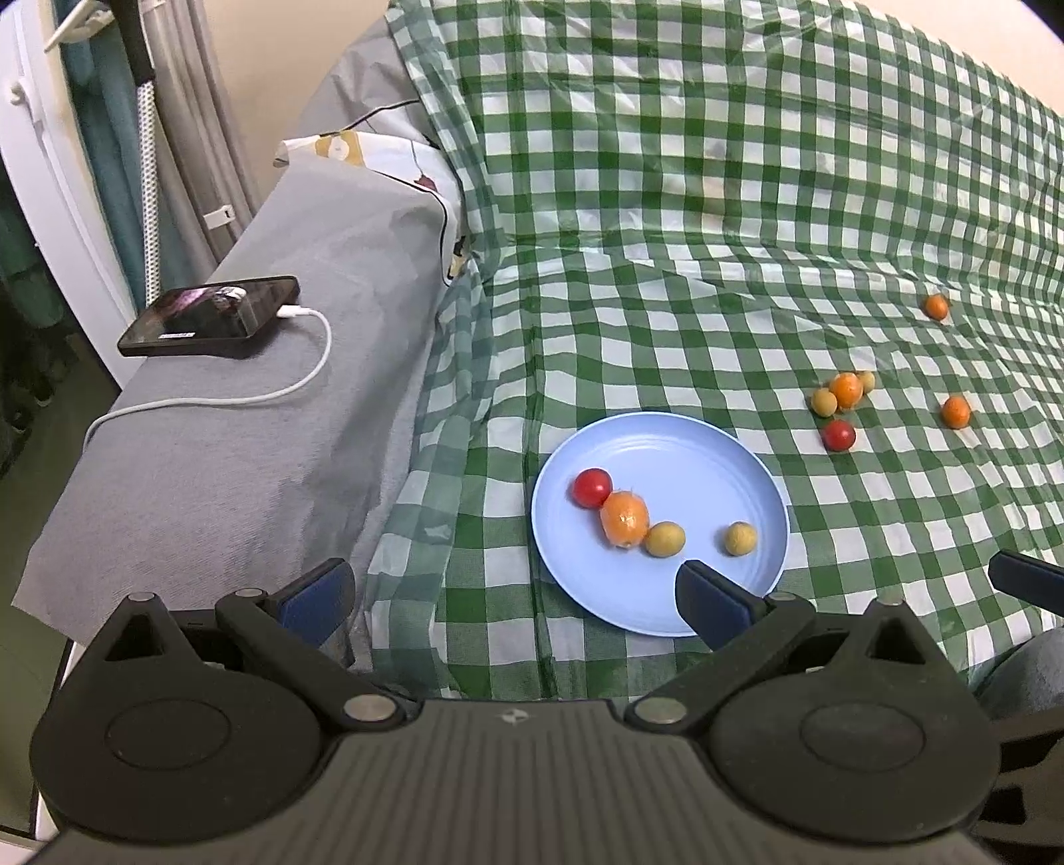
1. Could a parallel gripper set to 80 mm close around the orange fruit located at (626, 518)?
Yes.
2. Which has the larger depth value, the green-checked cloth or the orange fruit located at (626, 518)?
The green-checked cloth.
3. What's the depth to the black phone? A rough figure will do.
Around 287 mm.
